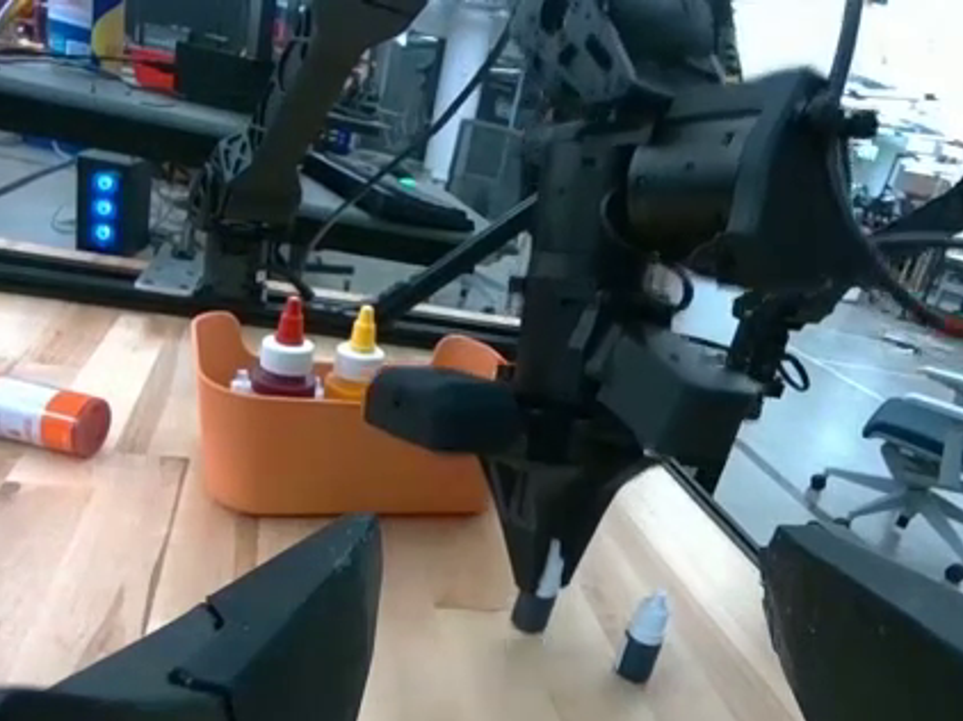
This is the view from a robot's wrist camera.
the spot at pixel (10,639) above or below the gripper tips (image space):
below
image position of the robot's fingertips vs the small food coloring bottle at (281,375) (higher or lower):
lower
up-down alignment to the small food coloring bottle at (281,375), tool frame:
down 7.0cm
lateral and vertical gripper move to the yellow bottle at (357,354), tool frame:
left 10.5cm and down 6.1cm
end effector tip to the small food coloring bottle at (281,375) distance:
36.0cm
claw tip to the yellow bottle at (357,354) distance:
35.4cm
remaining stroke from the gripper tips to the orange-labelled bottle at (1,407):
30.5cm
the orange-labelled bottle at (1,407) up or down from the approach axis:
down
